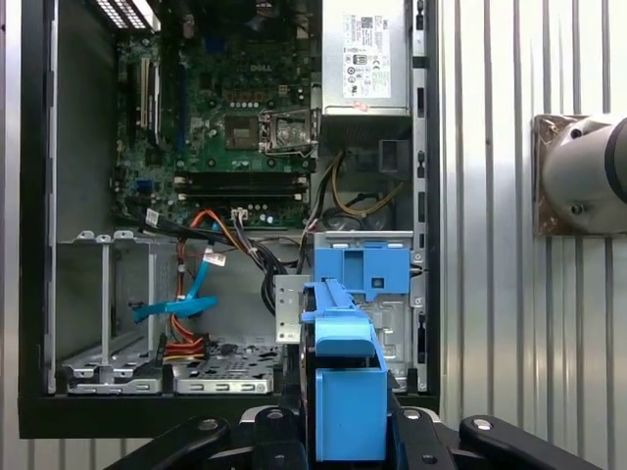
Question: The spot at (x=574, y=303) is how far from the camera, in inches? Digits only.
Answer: 20.1

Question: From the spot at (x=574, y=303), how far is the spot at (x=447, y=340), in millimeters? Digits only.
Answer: 177

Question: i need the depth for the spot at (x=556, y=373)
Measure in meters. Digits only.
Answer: 0.509

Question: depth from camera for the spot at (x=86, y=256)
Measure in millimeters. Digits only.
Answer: 427

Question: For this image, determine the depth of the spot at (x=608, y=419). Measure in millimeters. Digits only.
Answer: 510

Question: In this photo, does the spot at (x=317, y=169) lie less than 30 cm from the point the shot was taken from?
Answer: No

